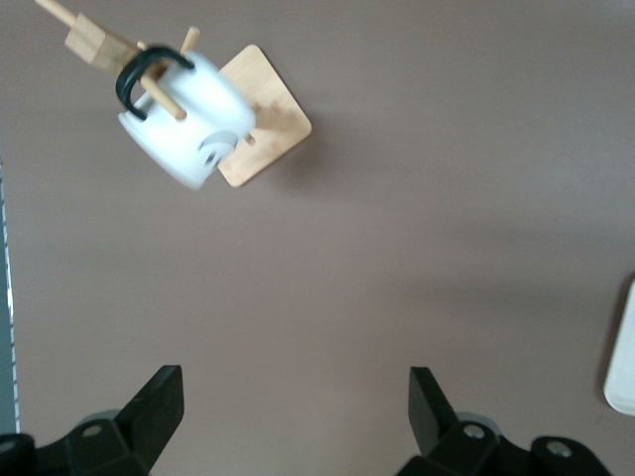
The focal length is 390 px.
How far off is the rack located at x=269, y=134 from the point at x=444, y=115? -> 10.4 inches
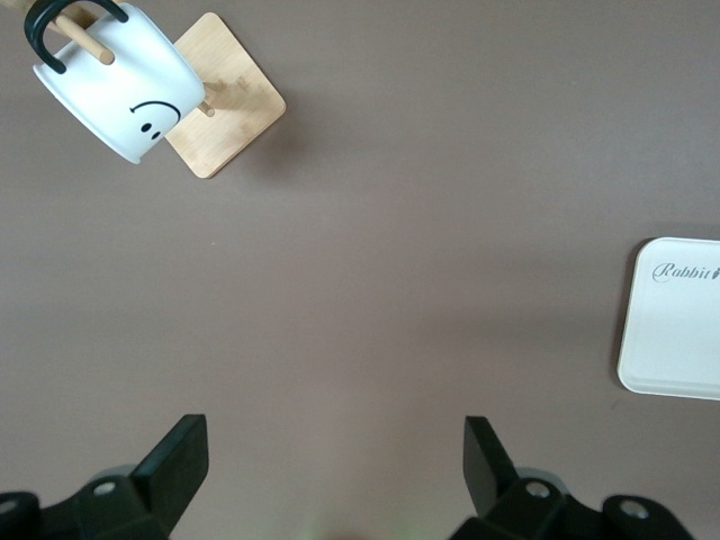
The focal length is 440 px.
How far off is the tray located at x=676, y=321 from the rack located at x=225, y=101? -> 27.0 inches
